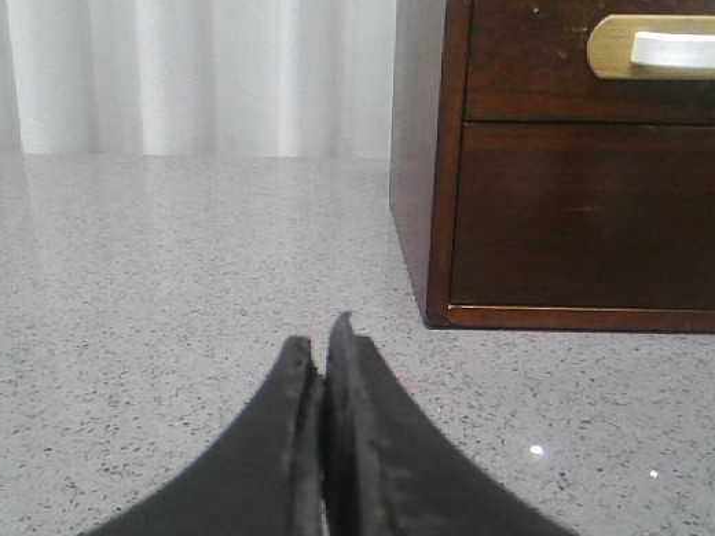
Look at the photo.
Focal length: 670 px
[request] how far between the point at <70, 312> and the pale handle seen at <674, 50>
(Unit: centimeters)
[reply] 33.9 cm
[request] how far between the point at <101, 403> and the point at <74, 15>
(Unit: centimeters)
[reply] 55.6 cm
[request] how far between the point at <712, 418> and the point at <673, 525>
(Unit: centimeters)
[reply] 8.0 cm
